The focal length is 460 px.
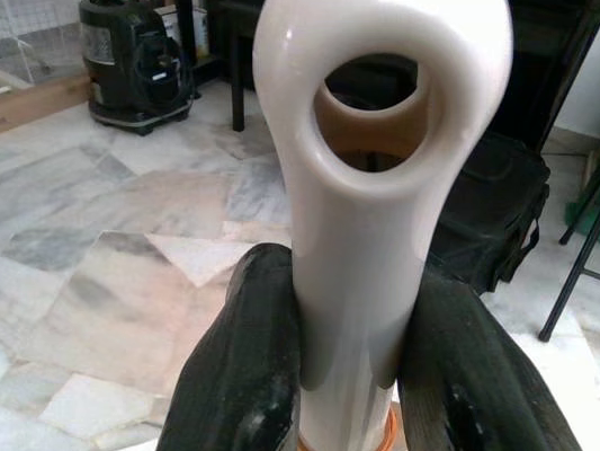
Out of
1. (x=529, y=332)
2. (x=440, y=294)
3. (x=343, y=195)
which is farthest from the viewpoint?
(x=529, y=332)

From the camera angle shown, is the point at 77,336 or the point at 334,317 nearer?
the point at 334,317

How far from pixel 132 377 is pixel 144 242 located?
38.8 cm

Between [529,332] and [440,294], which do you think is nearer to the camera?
[440,294]

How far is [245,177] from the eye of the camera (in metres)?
1.435

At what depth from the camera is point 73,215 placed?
1232 millimetres

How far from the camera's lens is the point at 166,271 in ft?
3.615

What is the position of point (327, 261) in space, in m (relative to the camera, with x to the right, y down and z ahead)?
(0.004, 0.005, 0.067)

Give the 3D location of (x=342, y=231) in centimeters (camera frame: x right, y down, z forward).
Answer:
(0.6, 0.1, 6.4)

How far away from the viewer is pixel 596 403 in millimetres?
913

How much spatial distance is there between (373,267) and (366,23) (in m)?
0.037

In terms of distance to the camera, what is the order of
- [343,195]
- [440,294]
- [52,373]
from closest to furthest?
[343,195], [440,294], [52,373]

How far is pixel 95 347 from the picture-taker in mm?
928

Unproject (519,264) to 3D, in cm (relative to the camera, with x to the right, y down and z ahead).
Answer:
(59.9, 10.6, 121.3)

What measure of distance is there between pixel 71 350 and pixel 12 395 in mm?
122

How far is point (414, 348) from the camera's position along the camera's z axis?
0.079 m

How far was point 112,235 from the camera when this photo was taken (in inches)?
46.67

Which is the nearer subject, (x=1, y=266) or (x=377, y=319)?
(x=377, y=319)

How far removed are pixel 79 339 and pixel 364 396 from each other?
992 millimetres

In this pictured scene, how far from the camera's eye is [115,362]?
0.905m

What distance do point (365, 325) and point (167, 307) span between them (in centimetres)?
100.7

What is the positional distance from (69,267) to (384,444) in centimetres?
113.2

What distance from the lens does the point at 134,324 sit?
3.205 ft
